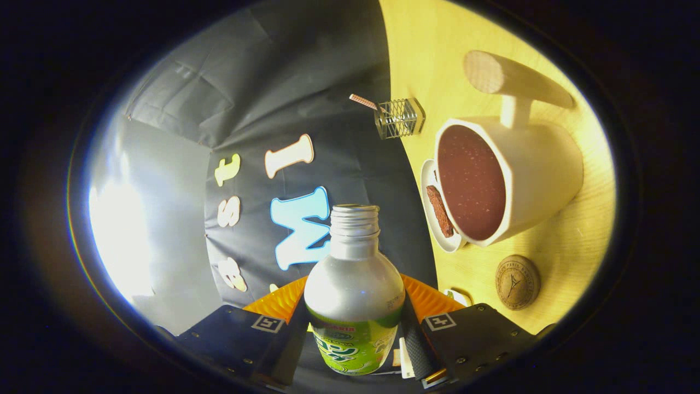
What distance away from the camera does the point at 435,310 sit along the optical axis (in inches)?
3.08

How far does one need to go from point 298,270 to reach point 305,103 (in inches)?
34.87

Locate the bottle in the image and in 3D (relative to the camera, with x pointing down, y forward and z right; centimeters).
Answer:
[354, 295], at (5.6, 8.4, -0.1)

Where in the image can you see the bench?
(569, 241)

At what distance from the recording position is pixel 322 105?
0.735 m

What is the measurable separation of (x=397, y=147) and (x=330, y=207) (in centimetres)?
35.5

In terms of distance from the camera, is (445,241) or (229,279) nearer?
(445,241)

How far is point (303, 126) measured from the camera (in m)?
0.768

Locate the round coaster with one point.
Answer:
[517,282]

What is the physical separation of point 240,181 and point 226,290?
78.4cm

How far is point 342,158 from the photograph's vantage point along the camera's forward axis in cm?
67.2

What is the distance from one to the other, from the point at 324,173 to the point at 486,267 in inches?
24.85

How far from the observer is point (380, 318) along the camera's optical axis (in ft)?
0.271

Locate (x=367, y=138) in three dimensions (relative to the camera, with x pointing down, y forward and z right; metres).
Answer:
(-0.294, 0.661, 0.049)

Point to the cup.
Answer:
(506,177)

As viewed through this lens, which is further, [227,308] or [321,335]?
[321,335]

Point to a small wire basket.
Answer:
(400, 118)

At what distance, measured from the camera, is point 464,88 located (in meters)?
0.140

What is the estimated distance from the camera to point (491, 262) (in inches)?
6.01

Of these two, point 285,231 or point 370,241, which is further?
point 285,231

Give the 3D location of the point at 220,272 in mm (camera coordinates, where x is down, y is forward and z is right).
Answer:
(492, 802, -841)

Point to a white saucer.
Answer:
(448,242)

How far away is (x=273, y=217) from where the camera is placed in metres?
0.711
